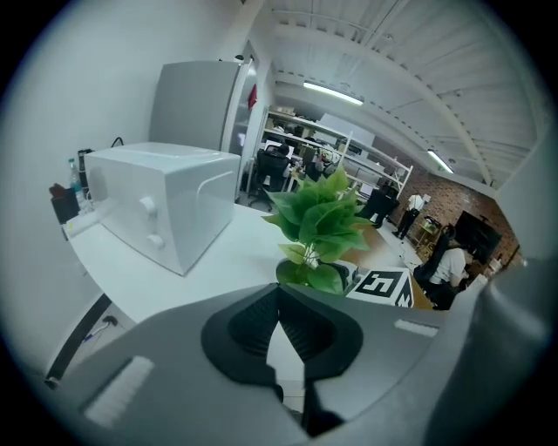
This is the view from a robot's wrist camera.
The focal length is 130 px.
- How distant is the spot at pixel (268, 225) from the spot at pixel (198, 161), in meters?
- 0.379 meters.
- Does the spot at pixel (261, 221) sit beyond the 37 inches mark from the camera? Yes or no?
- No.
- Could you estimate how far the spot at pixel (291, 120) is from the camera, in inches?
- 100.1 inches.
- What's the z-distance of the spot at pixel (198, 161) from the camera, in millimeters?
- 215 millimeters.
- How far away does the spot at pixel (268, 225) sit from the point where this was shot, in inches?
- 21.8 inches.
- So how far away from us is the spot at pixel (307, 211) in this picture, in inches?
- 6.9 inches.
